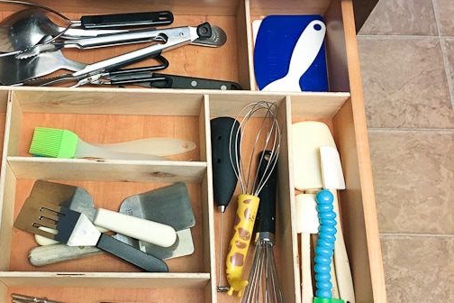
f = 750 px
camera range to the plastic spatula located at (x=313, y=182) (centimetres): 92
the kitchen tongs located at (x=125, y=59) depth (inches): 38
